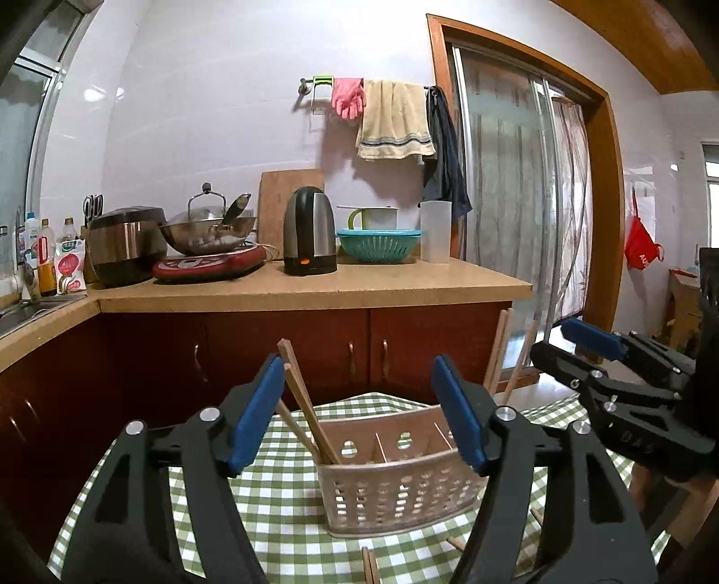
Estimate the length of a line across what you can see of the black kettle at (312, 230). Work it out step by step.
Actual span ≈ 14.1 cm
Edges: (282, 231), (334, 230)
Span in pixels = sqrt((334 - 282)^2 + (231 - 230)^2) = 52 px
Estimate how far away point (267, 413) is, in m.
0.095
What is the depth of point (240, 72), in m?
0.875
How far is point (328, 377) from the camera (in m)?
0.614
